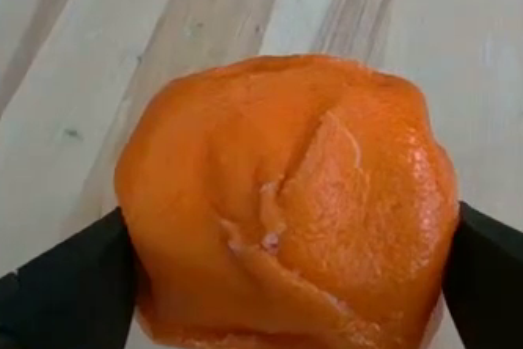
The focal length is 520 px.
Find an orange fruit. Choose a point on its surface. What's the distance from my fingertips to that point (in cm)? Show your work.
Where the fingertips would meet: pixel (300, 234), depth ≈ 10.9 cm
Orange fruit: pixel (286, 175), depth ≈ 8.7 cm
Ahead = object depth - fingertip depth = 8.7 - 10.9 = -2.2 cm
Right of the fingertips ≈ -0.4 cm
Down from the fingertips ≈ -1.4 cm
Total distance = sqrt(ahead^2 + right^2 + down^2) = sqrt((-2.2)^2 + (-0.4)^2 + (-1.4)^2) = 2.6 cm
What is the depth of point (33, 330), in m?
0.06
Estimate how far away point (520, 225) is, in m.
0.14
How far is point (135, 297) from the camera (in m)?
0.10
